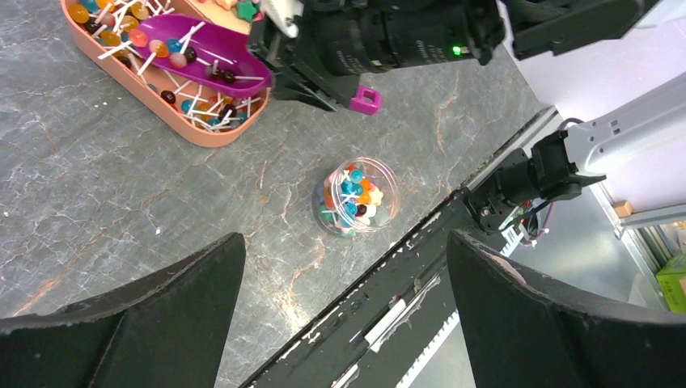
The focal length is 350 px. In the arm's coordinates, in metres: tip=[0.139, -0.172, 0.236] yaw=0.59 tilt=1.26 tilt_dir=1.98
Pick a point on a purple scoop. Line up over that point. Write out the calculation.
Purple scoop: pixel (220, 44)
Where the gripper would land: (235, 282)
Error right in the image ≈ -0.047 m
Error up in the image ≈ 0.214 m
Image right, in the arm's axes = (cos(yaw), sin(yaw)) = (cos(0.59), sin(0.59)) = (0.831, 0.556)
Image up, in the arm's axes = (-sin(yaw), cos(yaw)) = (-0.556, 0.831)
Move = error right * image right + error up * image up = -0.047 * (0.831, 0.556) + 0.214 * (-0.556, 0.831) = (-0.158, 0.152) m
Goal = tip + move = (0.139, -0.172) + (-0.158, 0.152) = (-0.019, -0.020) m
Length of the move = sqrt((-0.158)^2 + 0.152^2) = 0.219 m
Lined up already (within 0.02 m)? 0.219 >= 0.02, so no
